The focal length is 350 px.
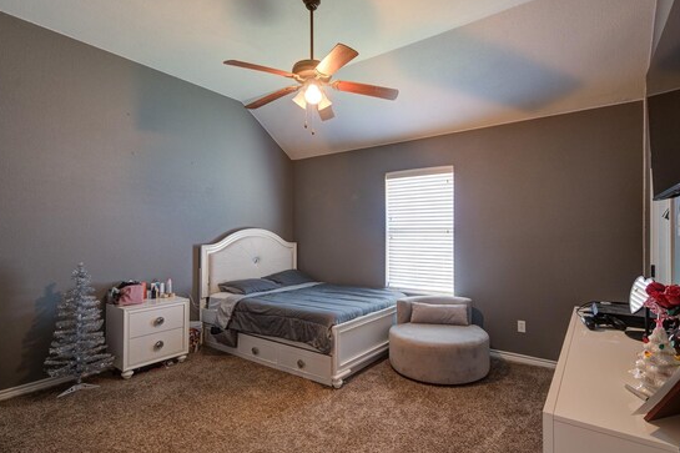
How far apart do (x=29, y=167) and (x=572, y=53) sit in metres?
4.30

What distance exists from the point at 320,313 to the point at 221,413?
0.98m

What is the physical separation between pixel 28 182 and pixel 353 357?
2.95 meters

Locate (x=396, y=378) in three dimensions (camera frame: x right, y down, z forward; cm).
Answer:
(48, 129, 286)

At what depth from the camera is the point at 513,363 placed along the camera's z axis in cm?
314

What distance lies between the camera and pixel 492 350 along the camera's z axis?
334 cm

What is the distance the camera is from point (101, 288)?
3.21m

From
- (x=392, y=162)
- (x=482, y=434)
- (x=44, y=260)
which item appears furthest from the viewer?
(x=392, y=162)

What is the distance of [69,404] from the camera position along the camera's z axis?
8.39 feet

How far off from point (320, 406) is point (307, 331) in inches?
23.8

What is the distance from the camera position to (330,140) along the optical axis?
4450mm

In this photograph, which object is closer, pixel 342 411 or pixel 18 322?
pixel 342 411

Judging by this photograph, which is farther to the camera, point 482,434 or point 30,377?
point 30,377

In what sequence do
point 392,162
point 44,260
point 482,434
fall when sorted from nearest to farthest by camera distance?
point 482,434
point 44,260
point 392,162

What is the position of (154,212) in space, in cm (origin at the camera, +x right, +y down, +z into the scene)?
(-184, -13, 359)

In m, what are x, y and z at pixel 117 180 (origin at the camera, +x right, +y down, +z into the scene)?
(-2.04, -0.42, 3.35)

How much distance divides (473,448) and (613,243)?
2107mm

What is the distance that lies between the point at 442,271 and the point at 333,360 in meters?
1.64

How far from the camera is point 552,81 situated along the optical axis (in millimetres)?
2817

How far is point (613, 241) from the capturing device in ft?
9.14

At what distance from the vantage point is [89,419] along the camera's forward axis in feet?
7.70

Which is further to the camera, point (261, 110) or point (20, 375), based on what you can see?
point (261, 110)

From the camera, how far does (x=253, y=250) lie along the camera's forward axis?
4385 millimetres
